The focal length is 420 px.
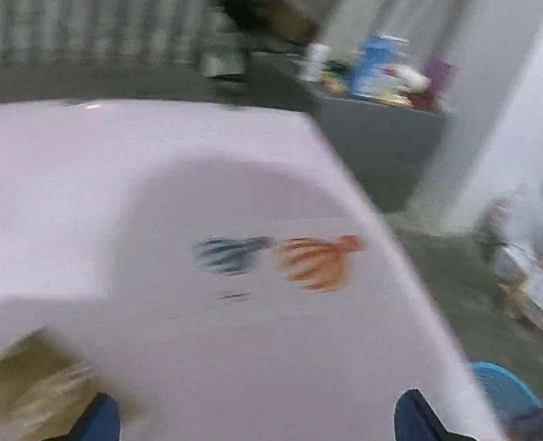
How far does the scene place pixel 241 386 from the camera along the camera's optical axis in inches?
8.92

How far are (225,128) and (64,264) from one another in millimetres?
282

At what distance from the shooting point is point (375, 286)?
335 millimetres

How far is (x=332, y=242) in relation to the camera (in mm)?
366

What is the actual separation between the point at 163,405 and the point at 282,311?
0.110m

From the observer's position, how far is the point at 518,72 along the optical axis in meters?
1.108

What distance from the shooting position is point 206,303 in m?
0.270

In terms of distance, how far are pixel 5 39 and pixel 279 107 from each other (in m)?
1.735

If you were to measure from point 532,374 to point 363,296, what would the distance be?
102.2 cm

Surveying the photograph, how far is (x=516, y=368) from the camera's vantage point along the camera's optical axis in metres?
0.984

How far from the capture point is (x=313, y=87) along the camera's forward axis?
101.7cm

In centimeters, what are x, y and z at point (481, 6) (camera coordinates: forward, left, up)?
(119.1, -72.6, 78.3)

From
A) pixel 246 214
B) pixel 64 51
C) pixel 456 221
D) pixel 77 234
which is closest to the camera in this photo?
pixel 77 234

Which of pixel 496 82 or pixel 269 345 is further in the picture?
pixel 496 82

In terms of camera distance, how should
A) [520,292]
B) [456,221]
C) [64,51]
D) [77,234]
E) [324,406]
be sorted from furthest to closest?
[64,51]
[456,221]
[520,292]
[77,234]
[324,406]

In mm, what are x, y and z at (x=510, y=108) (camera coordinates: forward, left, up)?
(1173, -772, 394)

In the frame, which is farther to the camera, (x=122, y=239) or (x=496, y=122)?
(x=496, y=122)

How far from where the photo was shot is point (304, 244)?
1.157 feet

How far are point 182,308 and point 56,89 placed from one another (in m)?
1.820

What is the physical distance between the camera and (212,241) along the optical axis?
324 mm

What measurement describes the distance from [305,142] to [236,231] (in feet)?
0.737

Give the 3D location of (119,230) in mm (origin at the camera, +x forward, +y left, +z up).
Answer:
(304, 115, -5)

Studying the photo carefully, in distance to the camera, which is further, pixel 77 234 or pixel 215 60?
pixel 215 60
